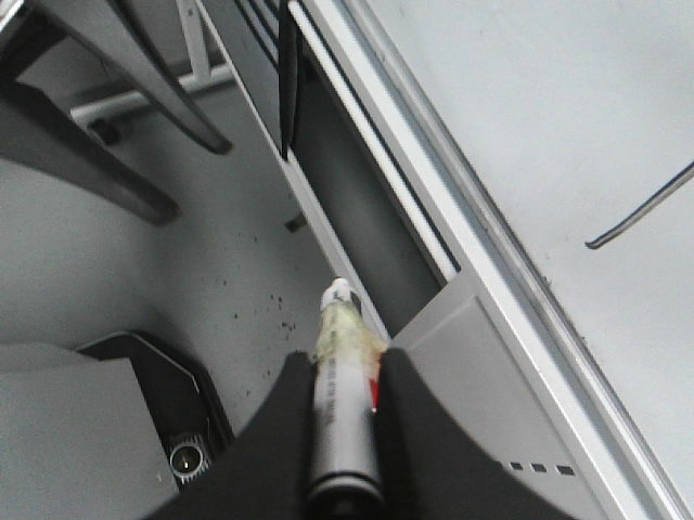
- Quick one: the spot at pixel x=566, y=87 or the spot at pixel x=545, y=232, which is farther out from the camera?
- That's the spot at pixel x=545, y=232.
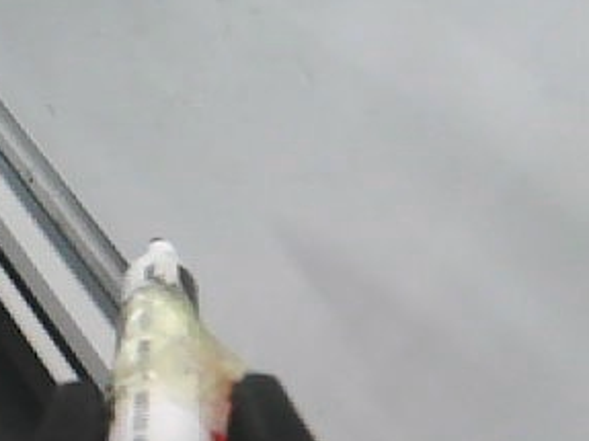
- Quick one: the spot at pixel x=54, y=335 or the spot at pixel x=173, y=37, which is farther out from the camera?
- That's the spot at pixel x=54, y=335.
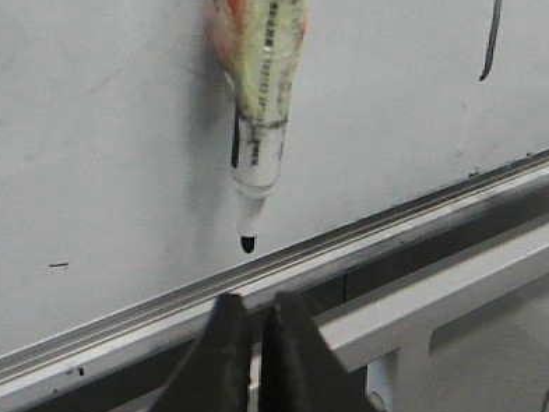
- Quick one: the spot at pixel x=7, y=236 or the spot at pixel x=225, y=398, which is farther out from the camera?
- That's the spot at pixel x=7, y=236.
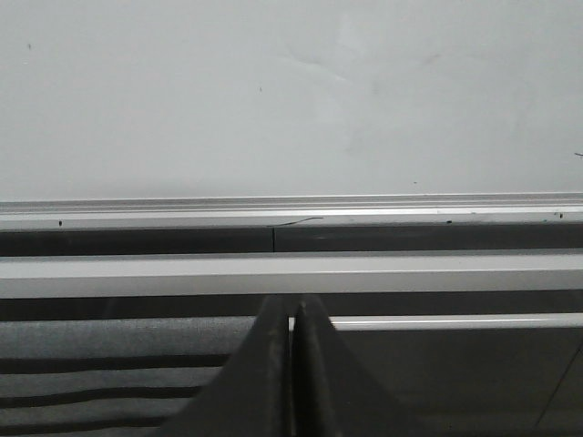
- Quick one: the spot at pixel x=320, y=390 or the spot at pixel x=305, y=67, which is farther out from the camera?
- That's the spot at pixel x=305, y=67.
